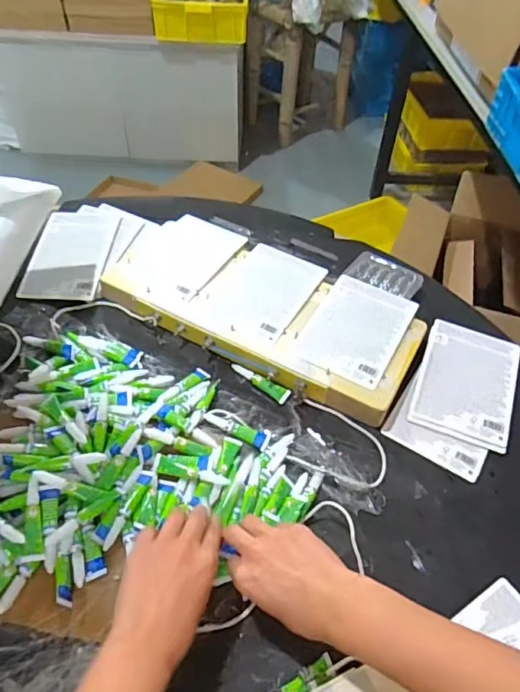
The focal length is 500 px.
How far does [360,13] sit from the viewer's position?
232.8 cm

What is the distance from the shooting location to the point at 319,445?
1.906 ft

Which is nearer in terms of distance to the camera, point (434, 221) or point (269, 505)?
point (269, 505)

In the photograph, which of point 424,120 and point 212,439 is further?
point 424,120

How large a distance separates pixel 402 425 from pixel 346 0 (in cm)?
240.6

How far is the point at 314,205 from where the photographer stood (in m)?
2.24

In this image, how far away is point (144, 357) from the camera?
0.65m

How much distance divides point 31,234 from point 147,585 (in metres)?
0.43

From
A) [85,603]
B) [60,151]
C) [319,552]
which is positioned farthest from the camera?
[60,151]

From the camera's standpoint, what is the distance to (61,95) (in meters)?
2.20

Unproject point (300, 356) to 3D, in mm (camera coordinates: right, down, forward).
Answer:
(50, 13, 621)

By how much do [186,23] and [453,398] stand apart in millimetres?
1931

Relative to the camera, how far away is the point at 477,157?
225.6 cm

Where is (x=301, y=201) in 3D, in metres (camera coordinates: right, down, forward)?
(0.188, -0.655, 2.276)

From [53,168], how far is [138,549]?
94.84 inches

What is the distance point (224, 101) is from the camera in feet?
7.17

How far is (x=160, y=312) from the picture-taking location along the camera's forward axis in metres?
0.68

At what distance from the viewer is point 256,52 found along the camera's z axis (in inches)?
101.12

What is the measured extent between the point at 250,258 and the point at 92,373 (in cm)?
27.4

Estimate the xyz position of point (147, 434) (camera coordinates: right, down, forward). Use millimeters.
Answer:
(-121, 96, 542)

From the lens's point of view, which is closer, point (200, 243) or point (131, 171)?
point (200, 243)

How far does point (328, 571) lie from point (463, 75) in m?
1.50

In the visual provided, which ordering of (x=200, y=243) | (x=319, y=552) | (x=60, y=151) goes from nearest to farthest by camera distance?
(x=319, y=552) < (x=200, y=243) < (x=60, y=151)
